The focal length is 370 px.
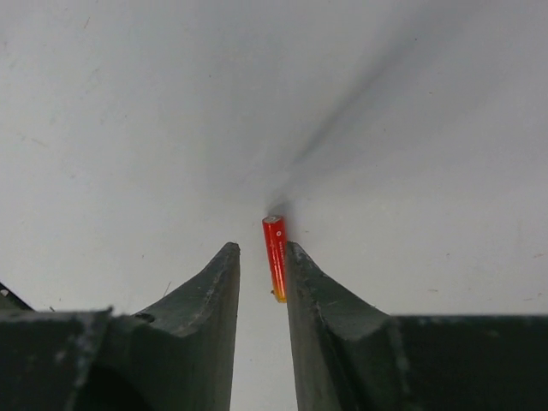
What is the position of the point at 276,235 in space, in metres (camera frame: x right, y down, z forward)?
(0.001, 0.014, 0.174)

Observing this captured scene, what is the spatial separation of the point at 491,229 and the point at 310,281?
4.67 inches

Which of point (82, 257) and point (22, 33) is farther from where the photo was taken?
point (82, 257)

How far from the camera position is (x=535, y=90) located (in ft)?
0.51

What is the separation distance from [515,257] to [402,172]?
0.07 metres

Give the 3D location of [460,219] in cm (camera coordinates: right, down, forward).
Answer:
(8.6, 0.7, 17.3)

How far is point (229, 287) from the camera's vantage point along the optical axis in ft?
0.31

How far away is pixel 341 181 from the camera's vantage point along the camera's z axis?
170mm

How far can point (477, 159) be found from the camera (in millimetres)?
164

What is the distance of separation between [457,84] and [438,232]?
0.218ft

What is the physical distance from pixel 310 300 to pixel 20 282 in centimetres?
18.4

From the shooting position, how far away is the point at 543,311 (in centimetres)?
18.6

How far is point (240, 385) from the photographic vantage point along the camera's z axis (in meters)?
0.21

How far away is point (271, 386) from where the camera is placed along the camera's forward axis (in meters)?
0.21

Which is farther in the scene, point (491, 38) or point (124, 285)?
point (124, 285)

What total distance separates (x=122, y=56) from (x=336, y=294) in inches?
5.35

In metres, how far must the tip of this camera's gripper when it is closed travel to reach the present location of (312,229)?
0.04

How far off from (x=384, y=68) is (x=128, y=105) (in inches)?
4.41

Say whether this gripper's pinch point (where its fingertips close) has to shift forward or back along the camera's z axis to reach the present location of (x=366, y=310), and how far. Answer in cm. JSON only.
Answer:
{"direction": "back", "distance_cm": 6.8}

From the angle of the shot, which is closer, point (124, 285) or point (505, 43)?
point (505, 43)

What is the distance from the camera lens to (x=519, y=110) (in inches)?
6.19

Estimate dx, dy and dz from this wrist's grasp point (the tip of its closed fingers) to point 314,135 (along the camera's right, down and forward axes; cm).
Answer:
(2.3, -4.9, 1.5)

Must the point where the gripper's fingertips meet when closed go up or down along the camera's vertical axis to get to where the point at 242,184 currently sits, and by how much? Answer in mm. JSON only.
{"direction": "up", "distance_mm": 28}

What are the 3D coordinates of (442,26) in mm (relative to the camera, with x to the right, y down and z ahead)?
(67, -71, 149)

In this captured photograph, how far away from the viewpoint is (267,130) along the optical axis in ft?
0.54
